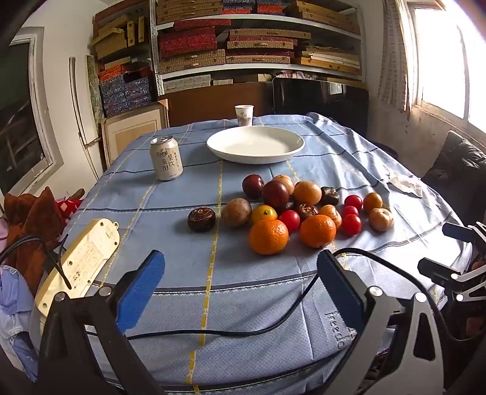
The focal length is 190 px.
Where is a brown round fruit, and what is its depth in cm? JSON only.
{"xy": [237, 213], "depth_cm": 25.3}
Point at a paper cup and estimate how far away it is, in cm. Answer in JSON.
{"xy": [243, 111], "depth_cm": 65.3}
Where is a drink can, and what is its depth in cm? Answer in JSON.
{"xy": [164, 148], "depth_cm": 35.5}
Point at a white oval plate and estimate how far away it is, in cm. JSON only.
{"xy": [243, 144], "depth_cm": 53.0}
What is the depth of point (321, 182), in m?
0.360
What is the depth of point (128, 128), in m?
1.289
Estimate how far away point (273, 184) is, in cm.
26.2
